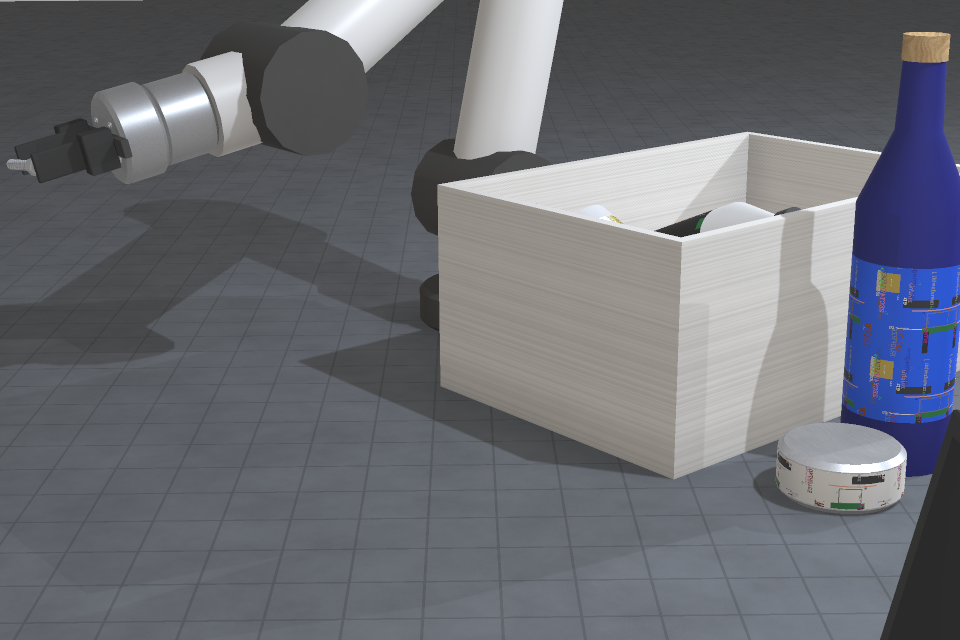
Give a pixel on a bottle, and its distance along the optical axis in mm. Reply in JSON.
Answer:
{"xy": [908, 270], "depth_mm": 963}

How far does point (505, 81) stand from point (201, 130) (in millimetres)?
310

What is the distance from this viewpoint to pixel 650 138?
2353 millimetres

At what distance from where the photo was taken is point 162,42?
12.717 feet

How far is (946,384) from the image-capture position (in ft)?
3.261

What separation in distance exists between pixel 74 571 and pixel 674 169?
67.2 cm

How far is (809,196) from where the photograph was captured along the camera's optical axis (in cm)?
132.5

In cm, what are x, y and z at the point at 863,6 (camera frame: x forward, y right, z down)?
(485.4, 129.4, -105.8)

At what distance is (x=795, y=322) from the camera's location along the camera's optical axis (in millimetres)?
1055

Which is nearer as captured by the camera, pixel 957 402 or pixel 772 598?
pixel 772 598

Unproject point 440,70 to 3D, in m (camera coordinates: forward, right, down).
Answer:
(3.244, -0.089, -0.563)

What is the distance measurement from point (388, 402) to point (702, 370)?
0.918 ft

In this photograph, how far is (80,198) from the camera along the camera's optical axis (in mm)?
1928

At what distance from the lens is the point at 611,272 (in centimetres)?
101.1

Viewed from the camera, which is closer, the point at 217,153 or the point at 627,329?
the point at 627,329

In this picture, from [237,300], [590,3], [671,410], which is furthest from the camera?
[590,3]

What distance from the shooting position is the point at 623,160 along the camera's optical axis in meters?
1.262

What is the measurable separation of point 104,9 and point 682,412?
4361 mm
